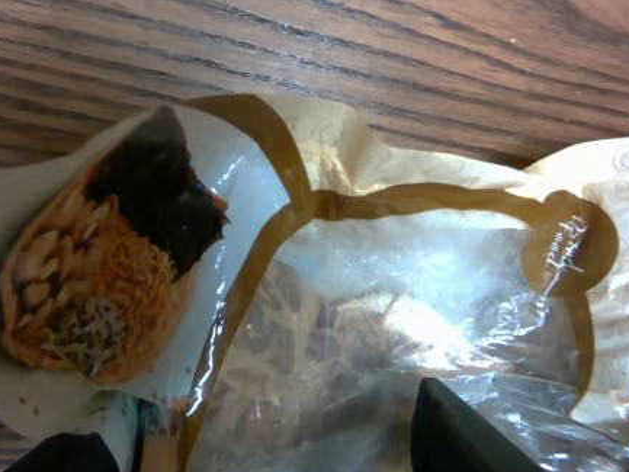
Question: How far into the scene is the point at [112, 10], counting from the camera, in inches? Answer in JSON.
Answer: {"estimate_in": 3.5}

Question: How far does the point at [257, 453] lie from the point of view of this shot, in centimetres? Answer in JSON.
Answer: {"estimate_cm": 9.1}

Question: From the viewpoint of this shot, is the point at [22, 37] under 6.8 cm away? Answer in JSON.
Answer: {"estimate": false}

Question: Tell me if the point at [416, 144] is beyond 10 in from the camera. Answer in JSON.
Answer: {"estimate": false}

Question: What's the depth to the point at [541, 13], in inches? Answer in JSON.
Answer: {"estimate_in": 4.7}

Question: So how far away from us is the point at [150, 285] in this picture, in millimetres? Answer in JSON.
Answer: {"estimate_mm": 70}

